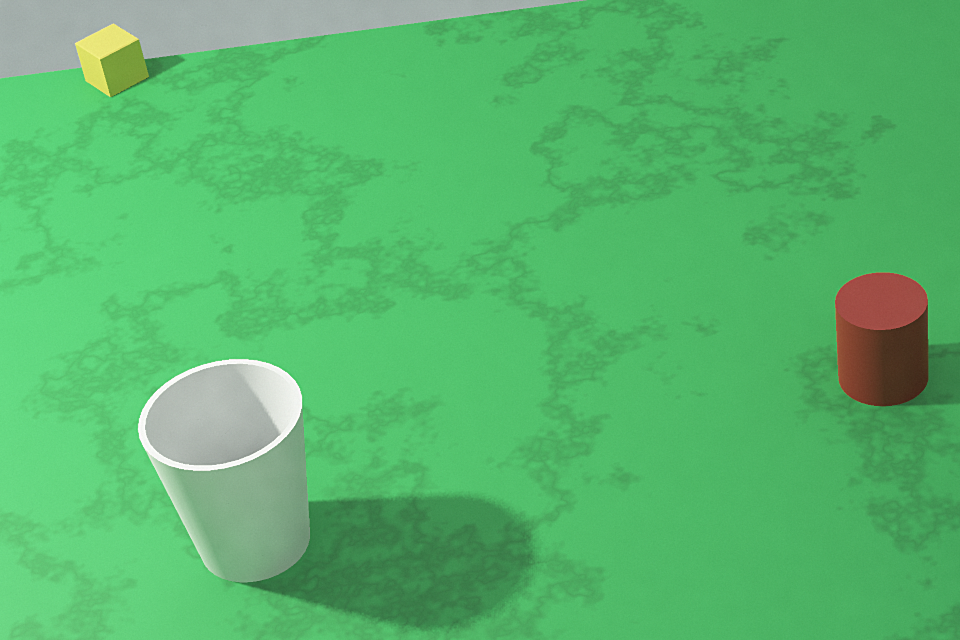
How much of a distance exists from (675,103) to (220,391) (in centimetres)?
37.1

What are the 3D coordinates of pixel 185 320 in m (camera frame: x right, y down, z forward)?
(-0.154, 0.000, 1.176)

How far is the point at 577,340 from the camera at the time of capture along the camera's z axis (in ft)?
3.679

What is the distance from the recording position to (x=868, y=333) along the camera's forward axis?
1029 mm

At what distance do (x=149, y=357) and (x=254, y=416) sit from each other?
14.6 cm

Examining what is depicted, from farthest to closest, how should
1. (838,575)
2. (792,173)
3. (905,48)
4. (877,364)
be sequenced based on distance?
1. (905,48)
2. (792,173)
3. (877,364)
4. (838,575)

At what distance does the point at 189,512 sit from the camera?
992 mm

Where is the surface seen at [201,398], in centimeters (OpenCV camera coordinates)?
(-12.6, 3.6, 102.2)

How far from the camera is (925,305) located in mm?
1035

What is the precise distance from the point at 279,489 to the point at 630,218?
295mm

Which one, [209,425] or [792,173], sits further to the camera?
[792,173]

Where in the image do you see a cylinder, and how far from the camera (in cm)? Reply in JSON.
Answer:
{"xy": [882, 338], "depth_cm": 102.8}

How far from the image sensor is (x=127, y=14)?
309.9 centimetres

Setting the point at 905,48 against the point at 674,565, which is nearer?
the point at 674,565

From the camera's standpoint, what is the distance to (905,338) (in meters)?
1.030

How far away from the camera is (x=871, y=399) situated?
1.054 meters

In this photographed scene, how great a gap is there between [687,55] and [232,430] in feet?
1.357

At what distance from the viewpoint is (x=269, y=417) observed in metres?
1.026
